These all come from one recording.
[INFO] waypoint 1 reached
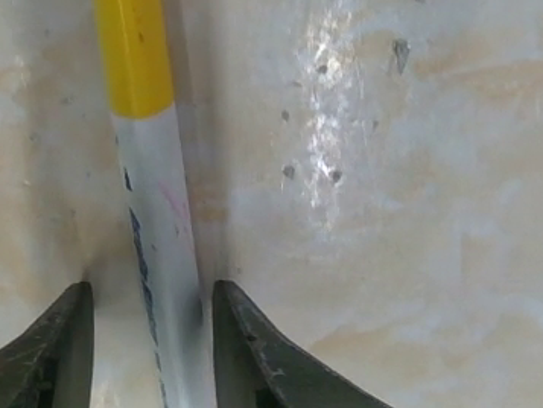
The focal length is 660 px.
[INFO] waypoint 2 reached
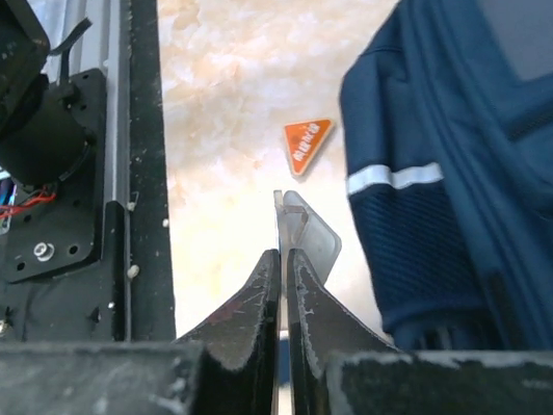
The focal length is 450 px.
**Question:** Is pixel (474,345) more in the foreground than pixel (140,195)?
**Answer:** Yes.

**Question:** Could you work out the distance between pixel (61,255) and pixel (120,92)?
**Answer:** It's about 17.6 cm.

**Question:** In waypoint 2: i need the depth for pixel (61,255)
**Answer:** That's 31.4 cm.

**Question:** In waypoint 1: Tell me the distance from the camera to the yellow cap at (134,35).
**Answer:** Maybe 11.5 cm.

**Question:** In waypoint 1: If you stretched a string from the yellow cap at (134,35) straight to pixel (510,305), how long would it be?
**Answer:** Roughly 10.8 cm in a straight line.

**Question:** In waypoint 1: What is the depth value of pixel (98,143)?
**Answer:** Approximately 13.1 cm.

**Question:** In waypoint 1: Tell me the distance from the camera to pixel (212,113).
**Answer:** Roughly 13.2 cm.

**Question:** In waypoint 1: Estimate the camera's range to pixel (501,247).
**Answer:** 15.7 cm.

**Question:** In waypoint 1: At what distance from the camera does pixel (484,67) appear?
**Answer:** Pixel (484,67) sits about 13.7 cm away.

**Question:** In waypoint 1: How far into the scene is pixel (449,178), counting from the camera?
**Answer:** The camera is 14.7 cm from pixel (449,178).

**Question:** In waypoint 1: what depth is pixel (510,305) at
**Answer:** Roughly 16.5 cm from the viewpoint.

